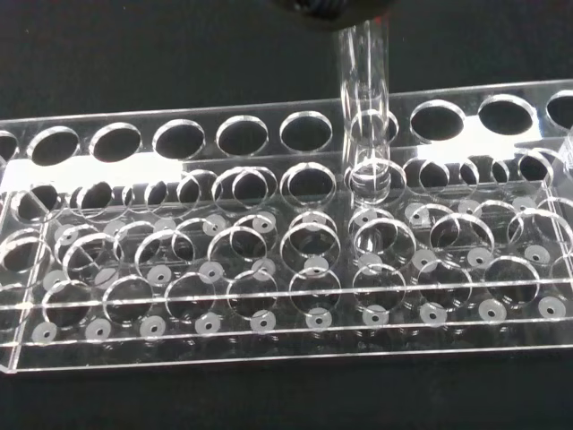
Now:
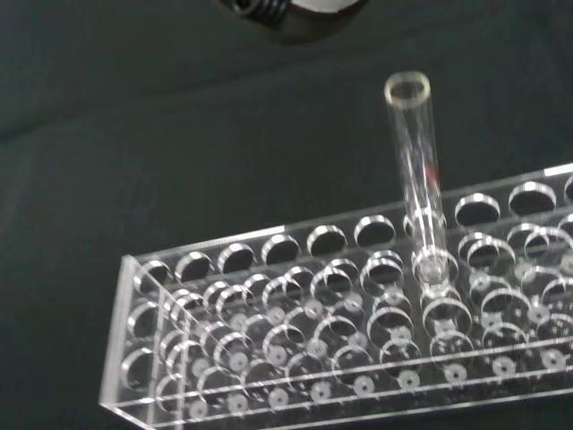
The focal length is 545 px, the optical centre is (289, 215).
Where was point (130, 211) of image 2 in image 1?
out of view
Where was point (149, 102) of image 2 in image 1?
out of view
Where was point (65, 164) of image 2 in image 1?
out of view
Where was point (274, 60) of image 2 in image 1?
out of view
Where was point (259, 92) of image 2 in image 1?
out of view
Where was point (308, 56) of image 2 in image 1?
out of view
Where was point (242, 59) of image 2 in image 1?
out of view
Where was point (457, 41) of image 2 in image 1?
out of view
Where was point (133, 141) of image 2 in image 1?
out of view
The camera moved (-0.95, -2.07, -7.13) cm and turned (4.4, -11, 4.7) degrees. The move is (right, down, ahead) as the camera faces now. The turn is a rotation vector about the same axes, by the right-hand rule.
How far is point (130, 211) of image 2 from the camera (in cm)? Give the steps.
Match in image 1: out of view, so can't triangulate
Depth ≈ 43.1 cm
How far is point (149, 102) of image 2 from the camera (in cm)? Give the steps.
Match in image 1: out of view, so can't triangulate
Depth ≈ 50.2 cm
